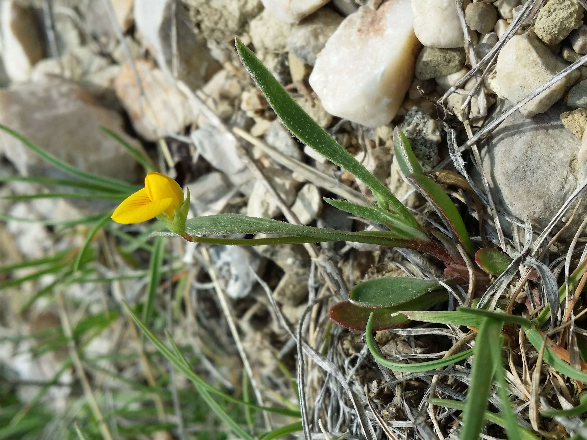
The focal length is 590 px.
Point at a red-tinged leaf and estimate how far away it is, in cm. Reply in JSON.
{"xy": [383, 313], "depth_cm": 9.5}
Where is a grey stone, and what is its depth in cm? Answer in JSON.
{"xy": [422, 135], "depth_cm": 9.8}
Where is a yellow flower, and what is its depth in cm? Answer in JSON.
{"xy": [151, 200], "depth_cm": 8.8}
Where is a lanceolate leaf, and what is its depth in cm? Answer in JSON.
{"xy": [313, 131], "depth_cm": 9.1}
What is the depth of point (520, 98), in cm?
8.9
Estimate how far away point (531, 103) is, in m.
0.088
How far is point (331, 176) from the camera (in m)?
0.112
